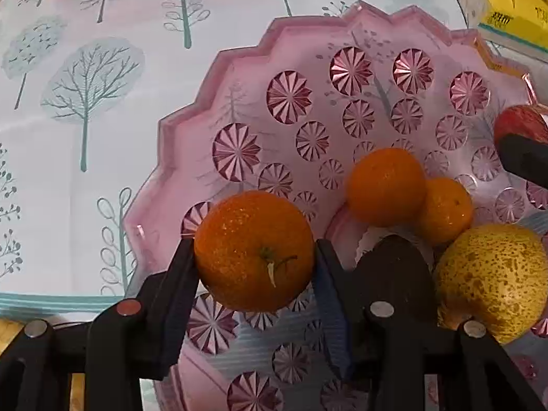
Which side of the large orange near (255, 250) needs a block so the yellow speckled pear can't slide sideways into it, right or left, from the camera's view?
right
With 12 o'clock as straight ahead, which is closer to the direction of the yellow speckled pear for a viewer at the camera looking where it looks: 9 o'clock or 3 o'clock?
3 o'clock
